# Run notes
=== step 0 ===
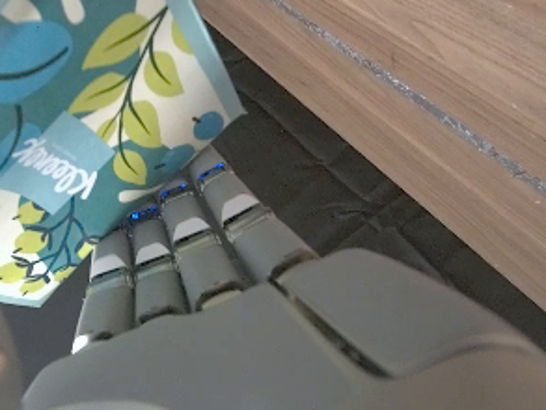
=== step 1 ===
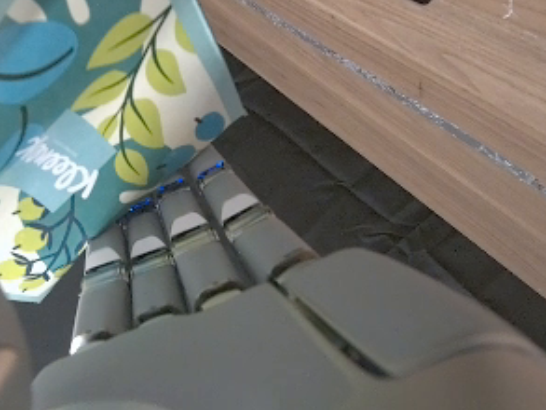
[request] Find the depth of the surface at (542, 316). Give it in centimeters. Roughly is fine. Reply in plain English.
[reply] It's roughly 63 cm from the lens.
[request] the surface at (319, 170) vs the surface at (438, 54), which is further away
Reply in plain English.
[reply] The surface at (319, 170) lies farther out.
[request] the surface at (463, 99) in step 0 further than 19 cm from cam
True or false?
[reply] true
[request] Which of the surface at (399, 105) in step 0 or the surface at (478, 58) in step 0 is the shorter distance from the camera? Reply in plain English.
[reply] The surface at (478, 58) in step 0 is closer.
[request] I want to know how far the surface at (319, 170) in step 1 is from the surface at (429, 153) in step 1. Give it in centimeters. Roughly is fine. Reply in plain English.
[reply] 24 cm or so.
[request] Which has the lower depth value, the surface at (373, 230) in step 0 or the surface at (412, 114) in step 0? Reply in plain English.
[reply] The surface at (412, 114) in step 0 is the nearer one.
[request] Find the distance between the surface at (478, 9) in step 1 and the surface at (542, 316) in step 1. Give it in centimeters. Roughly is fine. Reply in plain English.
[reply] The distance is about 45 cm.
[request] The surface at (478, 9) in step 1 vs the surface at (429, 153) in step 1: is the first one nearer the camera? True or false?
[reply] true
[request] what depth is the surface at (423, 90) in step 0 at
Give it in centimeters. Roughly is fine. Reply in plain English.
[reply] Estimated at 45 cm.
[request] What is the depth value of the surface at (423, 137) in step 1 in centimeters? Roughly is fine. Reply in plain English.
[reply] Approximately 51 cm.
